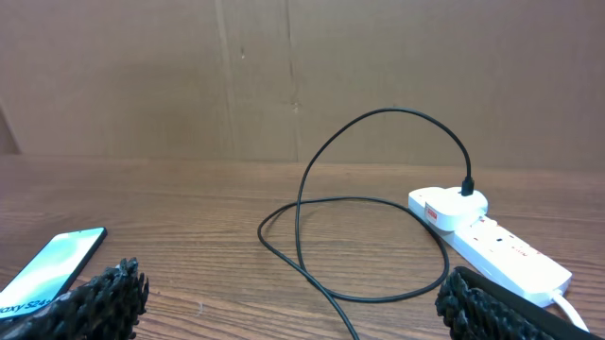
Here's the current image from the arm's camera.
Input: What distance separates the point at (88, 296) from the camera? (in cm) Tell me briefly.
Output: The distance between the lens and the point at (88, 296) is 7.0 cm.
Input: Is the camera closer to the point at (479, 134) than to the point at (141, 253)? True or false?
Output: false
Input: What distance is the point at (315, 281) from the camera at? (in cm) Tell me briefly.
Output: Relative to the camera, the point at (315, 281) sits at a depth of 32.9 cm.
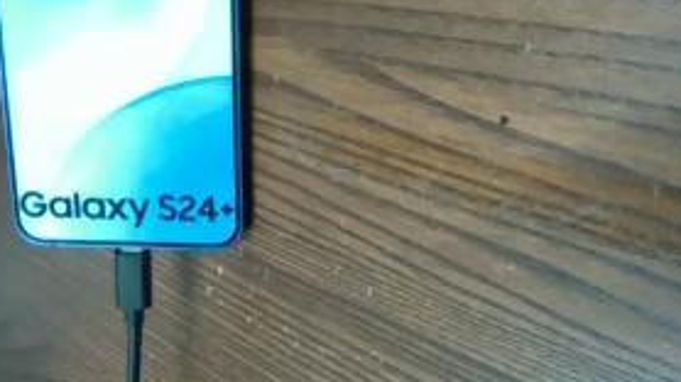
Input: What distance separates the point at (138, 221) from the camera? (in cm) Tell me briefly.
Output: The distance between the lens and the point at (138, 221) is 26.3 cm.
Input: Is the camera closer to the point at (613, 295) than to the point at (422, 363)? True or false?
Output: true
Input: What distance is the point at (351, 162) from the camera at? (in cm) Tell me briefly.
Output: Relative to the camera, the point at (351, 162) sits at a depth of 23.3 cm.
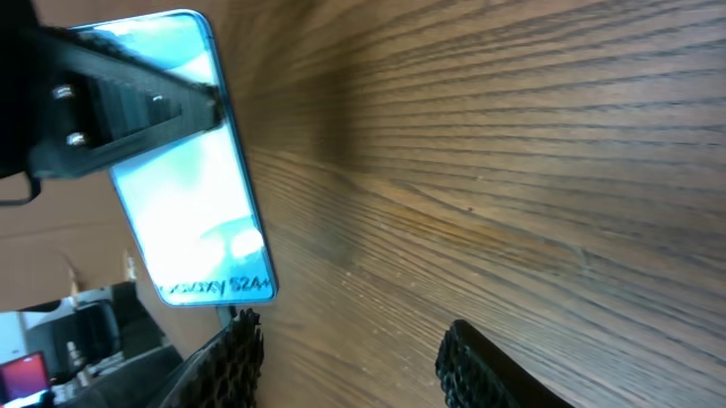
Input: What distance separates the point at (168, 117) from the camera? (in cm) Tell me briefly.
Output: The distance between the lens and the point at (168, 117) is 16.9 cm.
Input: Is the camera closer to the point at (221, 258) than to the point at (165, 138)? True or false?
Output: false
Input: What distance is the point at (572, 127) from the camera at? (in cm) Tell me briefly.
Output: Relative to the camera, the point at (572, 127) sits at a depth of 16.8 cm.
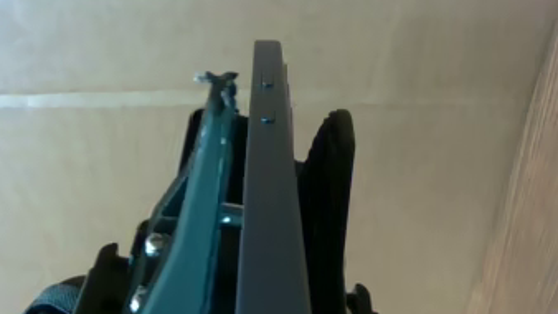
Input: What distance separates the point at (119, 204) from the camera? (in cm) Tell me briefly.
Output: The distance between the lens and the point at (119, 204) is 53.3 cm.
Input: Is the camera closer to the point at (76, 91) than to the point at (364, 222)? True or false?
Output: true
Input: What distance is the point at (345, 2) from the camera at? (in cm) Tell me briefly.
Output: Relative to the camera, the point at (345, 2) sits at a depth of 43.2 cm.
